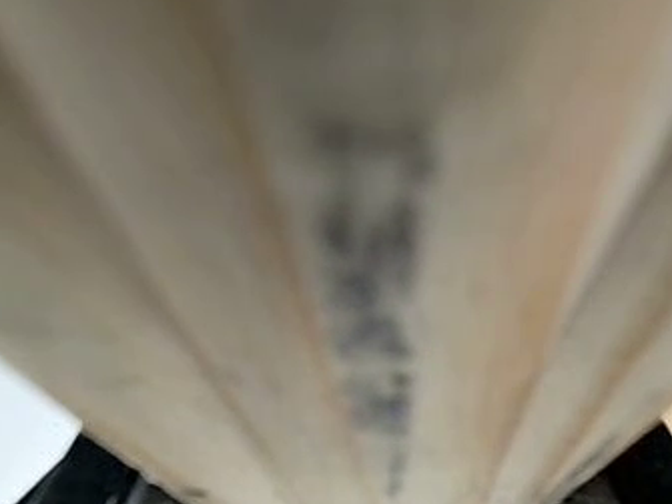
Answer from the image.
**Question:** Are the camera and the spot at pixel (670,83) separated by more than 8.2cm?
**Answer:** No.

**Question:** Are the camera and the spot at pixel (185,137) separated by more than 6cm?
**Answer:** No.

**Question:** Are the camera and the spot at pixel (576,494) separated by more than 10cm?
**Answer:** No.

